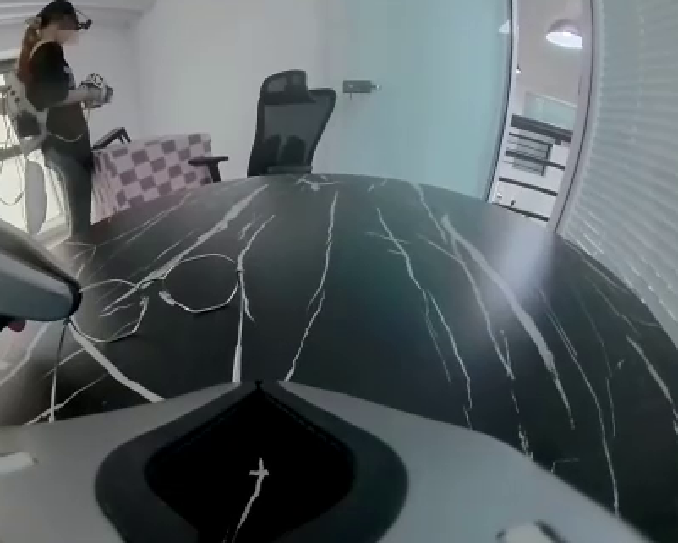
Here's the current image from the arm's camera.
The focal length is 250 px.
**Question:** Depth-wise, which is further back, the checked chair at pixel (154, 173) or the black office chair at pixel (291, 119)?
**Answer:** the black office chair

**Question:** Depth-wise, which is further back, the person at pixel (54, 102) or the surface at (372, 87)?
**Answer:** the surface at (372, 87)

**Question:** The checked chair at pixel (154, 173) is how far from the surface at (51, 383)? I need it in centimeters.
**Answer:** 133.5 centimeters

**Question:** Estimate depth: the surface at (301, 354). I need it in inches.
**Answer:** 6.3 inches

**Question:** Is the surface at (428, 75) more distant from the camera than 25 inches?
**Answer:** yes

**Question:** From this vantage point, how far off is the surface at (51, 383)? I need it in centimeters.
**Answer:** 9.2 centimeters

